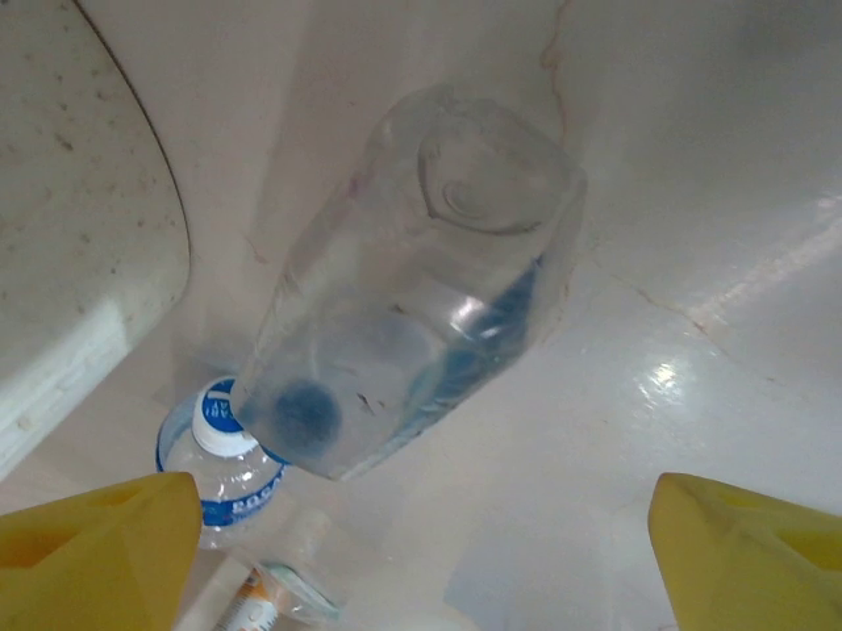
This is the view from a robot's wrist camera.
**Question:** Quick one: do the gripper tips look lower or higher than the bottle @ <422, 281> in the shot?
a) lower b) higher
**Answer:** a) lower

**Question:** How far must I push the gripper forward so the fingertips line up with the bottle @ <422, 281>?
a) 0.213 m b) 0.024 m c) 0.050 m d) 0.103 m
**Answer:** b) 0.024 m

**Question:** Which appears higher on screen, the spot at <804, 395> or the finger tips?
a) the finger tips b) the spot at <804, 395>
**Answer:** b) the spot at <804, 395>

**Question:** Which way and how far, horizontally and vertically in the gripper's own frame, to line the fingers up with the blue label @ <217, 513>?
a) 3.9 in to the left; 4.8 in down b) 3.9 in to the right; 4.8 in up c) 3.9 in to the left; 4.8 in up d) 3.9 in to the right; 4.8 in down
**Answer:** a) 3.9 in to the left; 4.8 in down

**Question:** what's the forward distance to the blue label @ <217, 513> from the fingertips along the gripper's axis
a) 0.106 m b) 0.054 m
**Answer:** a) 0.106 m

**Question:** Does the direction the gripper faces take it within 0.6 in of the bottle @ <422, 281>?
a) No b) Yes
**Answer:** a) No

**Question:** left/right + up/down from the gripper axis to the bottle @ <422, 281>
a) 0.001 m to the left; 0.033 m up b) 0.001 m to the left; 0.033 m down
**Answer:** a) 0.001 m to the left; 0.033 m up

